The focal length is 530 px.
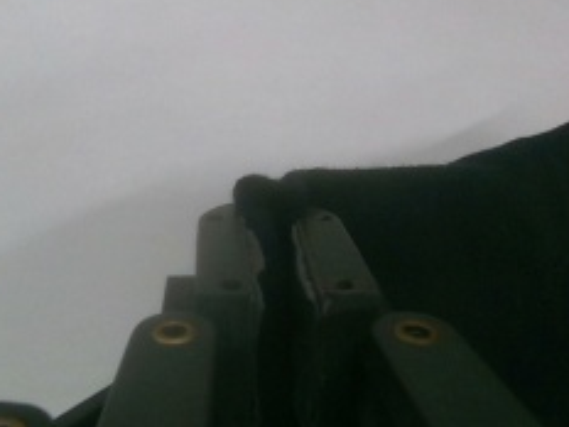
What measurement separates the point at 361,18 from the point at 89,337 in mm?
189

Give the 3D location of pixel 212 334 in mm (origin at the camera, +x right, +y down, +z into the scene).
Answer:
(-10, 16, 71)

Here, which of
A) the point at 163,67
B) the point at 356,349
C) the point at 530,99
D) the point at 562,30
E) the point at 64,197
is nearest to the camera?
the point at 356,349

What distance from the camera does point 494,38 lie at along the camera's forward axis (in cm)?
27.7

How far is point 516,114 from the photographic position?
24.5 centimetres

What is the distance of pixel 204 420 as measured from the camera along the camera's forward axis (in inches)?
2.20

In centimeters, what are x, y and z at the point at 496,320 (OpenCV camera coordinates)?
(6.1, 3.1, 16.5)

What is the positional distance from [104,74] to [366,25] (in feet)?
0.41

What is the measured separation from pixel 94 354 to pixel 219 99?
10.0 cm

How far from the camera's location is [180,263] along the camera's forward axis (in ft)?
0.47

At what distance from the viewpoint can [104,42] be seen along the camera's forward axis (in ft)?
0.59

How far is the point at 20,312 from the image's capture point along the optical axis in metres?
0.12

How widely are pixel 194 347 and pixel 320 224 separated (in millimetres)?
44

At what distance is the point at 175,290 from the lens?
0.09 m

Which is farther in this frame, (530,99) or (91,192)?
(530,99)

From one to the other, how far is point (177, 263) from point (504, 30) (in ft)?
0.74

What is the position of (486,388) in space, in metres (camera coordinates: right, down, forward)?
(0.023, 0.020, 0.064)

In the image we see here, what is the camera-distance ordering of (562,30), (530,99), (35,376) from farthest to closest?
(562,30)
(530,99)
(35,376)

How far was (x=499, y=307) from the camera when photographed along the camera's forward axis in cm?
16.9

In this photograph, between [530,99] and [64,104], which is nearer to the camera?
[64,104]

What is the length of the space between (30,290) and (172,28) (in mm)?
117

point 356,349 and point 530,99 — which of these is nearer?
point 356,349

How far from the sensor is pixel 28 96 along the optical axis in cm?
15.6
